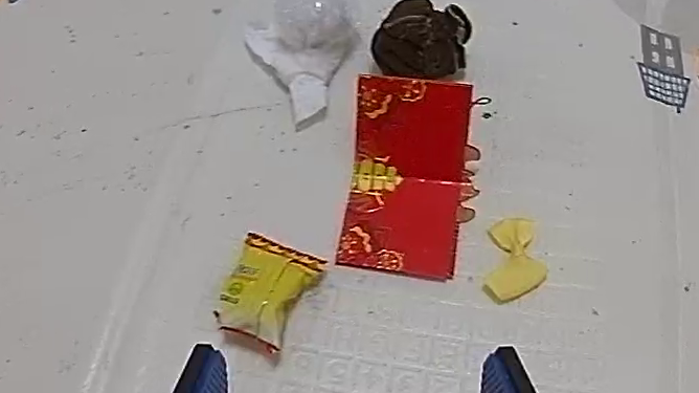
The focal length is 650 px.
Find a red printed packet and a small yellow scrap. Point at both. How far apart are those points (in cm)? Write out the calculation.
Red printed packet: pixel (408, 126), depth: about 49.0 cm
Small yellow scrap: pixel (519, 277), depth: about 45.5 cm
Gap in the image plane: about 13.7 cm
Depth gap = 49.0 - 45.5 = 3.5 cm
Straight-line distance = sqrt(gap in the image plane^2 + depth gap^2) = sqrt(13.7^2 + 3.5^2) = 14.1 cm
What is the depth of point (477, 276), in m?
0.463
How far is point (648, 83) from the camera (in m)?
0.548
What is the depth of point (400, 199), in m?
0.499
